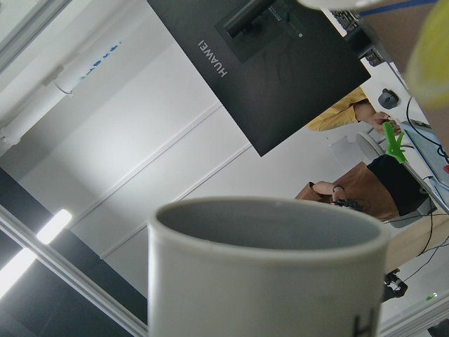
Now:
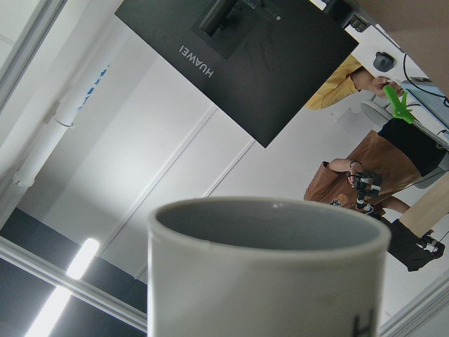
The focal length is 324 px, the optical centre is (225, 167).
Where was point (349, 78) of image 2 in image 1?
[351, 107]
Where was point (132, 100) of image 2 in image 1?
[136, 81]
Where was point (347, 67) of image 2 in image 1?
[352, 97]
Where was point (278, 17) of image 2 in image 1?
[300, 35]
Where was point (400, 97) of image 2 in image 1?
[396, 136]
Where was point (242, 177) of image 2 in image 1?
[228, 180]
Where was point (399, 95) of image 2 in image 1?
[396, 134]
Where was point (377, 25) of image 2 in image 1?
[391, 63]
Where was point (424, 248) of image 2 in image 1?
[388, 285]
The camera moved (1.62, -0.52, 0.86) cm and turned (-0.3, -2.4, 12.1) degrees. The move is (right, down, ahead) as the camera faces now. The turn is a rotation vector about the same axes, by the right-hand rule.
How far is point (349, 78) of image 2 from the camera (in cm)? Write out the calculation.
In image 1: (351, 107)
Lens distortion: small
Without the rotation = (351, 107) rotated by (0.3, 2.4, -12.1) degrees = (351, 77)
Parallax in x = 351 - 349 = 2 px, too small to triangulate
Estimated depth ≈ 162.4 cm
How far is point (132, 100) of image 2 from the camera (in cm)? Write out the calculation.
In image 1: (136, 81)
Lens distortion: small
Without the rotation = (136, 81) rotated by (0.3, 2.4, -12.1) degrees = (134, 99)
Parallax in x = 134 - 132 = 2 px, too small to triangulate
Estimated depth ≈ 260.7 cm
